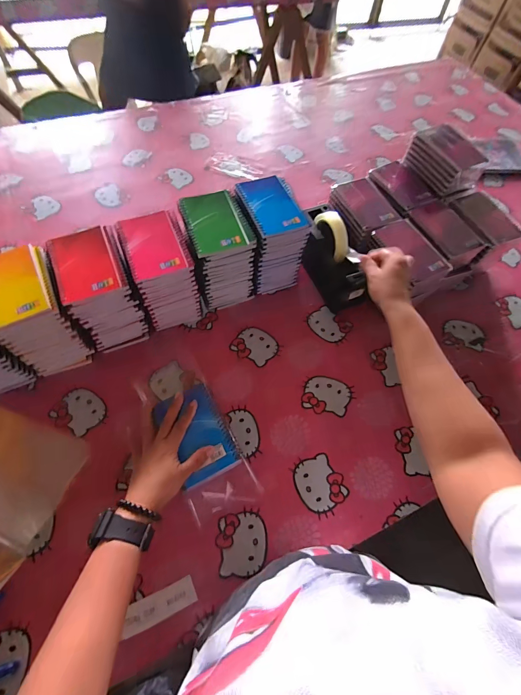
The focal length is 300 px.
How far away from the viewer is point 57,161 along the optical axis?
76.2 centimetres

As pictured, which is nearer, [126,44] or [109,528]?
[109,528]

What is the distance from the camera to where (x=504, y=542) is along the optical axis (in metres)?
0.229

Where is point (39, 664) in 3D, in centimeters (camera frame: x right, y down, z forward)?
(-19.0, 27.2, 25.9)

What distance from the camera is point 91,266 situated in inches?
17.57

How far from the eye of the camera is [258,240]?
49.2 cm

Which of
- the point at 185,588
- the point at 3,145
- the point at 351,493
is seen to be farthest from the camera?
the point at 3,145

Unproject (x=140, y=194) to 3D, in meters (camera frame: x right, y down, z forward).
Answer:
(-0.294, -0.376, 0.741)

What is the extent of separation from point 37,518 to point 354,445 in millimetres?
489

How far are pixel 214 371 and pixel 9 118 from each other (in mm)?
2379

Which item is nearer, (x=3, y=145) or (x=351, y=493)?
(x=351, y=493)

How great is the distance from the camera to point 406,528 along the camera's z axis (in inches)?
17.49

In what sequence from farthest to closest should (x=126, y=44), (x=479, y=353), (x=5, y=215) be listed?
(x=126, y=44) → (x=5, y=215) → (x=479, y=353)

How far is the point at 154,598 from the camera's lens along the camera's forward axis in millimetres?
400

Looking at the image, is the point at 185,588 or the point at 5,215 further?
the point at 5,215

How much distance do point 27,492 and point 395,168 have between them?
92.3cm

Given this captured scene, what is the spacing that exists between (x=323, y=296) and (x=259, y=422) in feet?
0.949

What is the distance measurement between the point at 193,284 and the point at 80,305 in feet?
0.556

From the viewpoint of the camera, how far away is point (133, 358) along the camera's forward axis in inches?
21.29

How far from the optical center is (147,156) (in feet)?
2.615

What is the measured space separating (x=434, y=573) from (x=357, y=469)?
0.506ft

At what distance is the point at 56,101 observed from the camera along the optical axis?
1633 mm

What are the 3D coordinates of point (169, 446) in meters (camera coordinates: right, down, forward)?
(-0.126, 0.137, 0.420)
